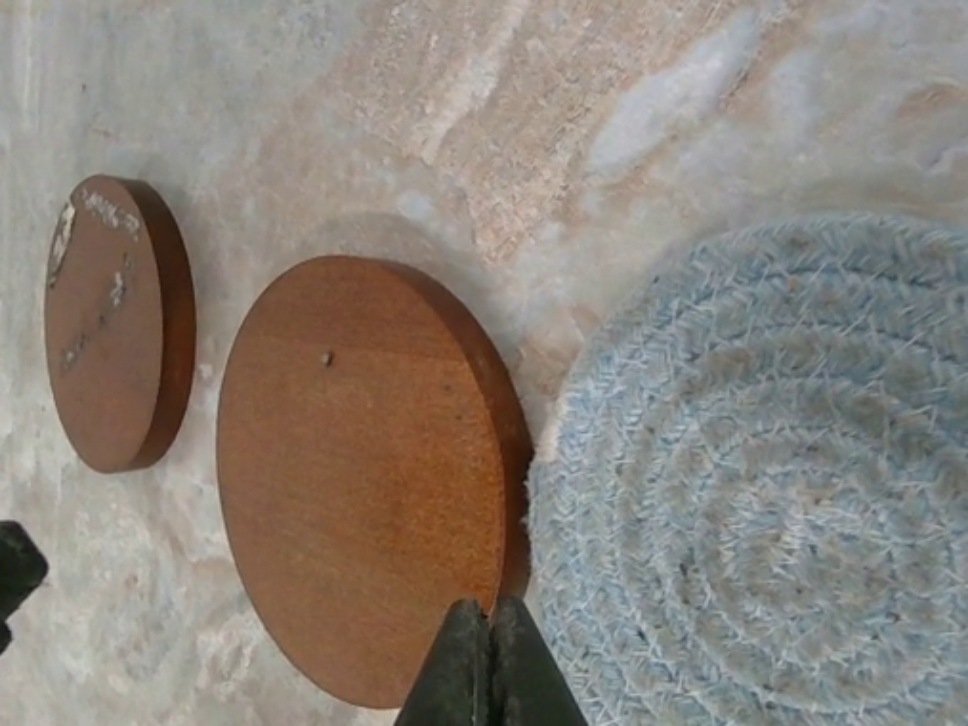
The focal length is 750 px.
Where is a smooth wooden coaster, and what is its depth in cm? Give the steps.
Position in the image: (375, 449)
Edges: (375, 260), (375, 705)
Span in pixels = 705 − 260 = 445 px
True span ≈ 10.4 cm
Depth = focal length × true span ÷ span in pixels = 750 × 10.4 ÷ 445 = 17.5 cm
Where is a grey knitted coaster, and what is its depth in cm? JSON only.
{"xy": [802, 501], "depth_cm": 11.2}
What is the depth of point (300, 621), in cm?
19.4
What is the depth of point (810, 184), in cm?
11.6
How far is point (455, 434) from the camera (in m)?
0.153
